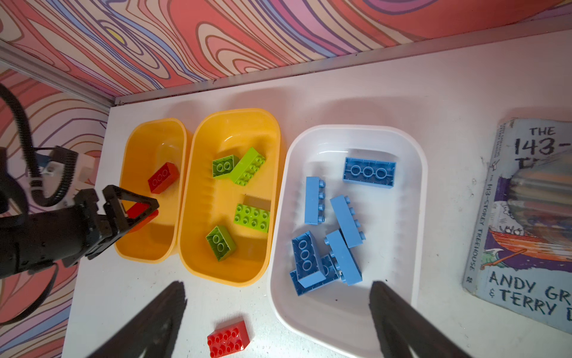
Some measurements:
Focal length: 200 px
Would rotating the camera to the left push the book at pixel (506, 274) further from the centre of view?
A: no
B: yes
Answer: B
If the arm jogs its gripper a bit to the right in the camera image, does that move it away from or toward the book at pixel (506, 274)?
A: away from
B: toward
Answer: B
